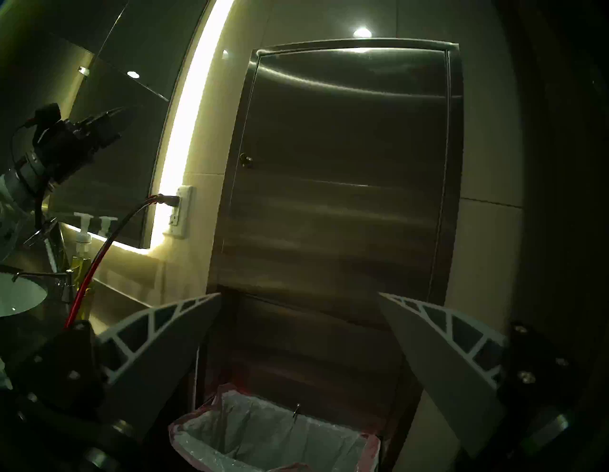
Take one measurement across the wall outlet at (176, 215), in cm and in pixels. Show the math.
Real span: about 11.6 cm
Edge pixels: (173, 236), (182, 186)
Span in pixels = sqrt((182 - 173)^2 + (236 - 186)^2) = 51 px
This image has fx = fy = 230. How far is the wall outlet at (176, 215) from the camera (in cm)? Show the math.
Distance = focal length * real span / span in pixels = 230 * 11.6 / 51 = 52.3 cm
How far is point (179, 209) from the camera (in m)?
0.50
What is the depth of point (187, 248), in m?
0.50
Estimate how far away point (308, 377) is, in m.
0.43
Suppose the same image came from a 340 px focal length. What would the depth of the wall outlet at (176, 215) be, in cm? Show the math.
Distance = focal length * real span / span in pixels = 340 * 11.6 / 51 = 77.3 cm
